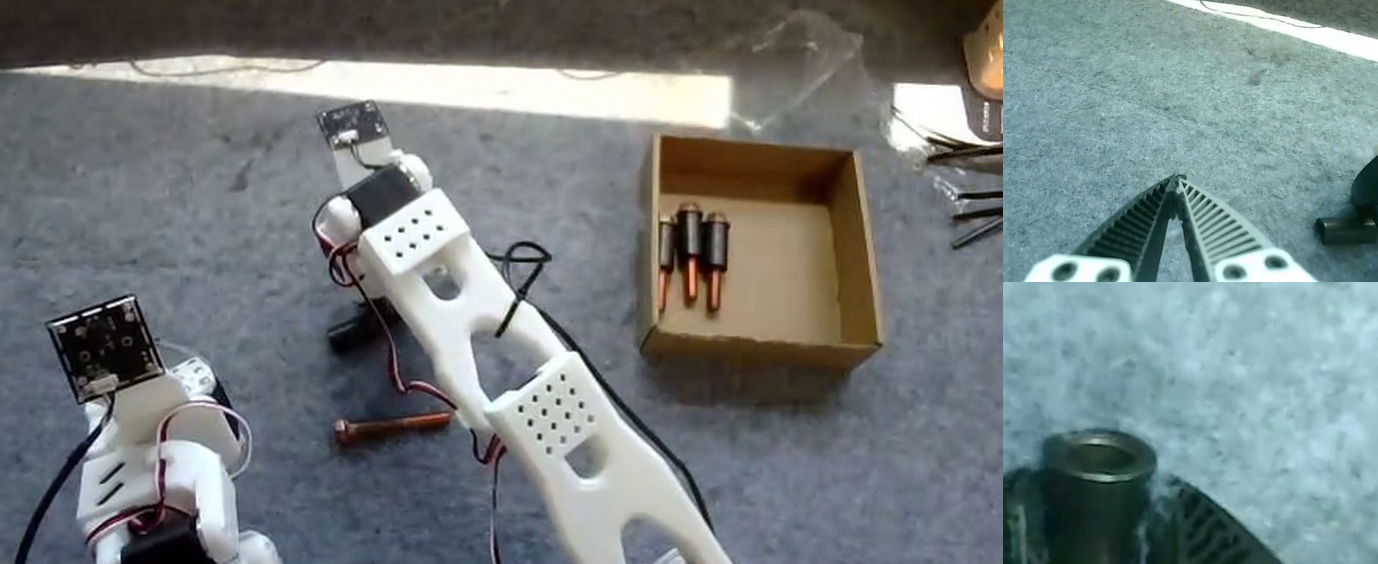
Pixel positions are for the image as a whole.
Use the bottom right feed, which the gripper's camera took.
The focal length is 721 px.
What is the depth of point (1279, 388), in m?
0.11
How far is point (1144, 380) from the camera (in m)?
0.12
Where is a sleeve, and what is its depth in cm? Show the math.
Position in the image: (1095, 555)
Endpoints: (1046, 546), (1143, 550)
Apparent size = √((1143 − 1046)² + (550 − 546)²) = 97 px
Real size ≈ 1.5 cm
Depth = focal length × real size / apparent size = 721 × 1.5 / 97 = 11.1 cm
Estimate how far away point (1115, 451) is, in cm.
11.2
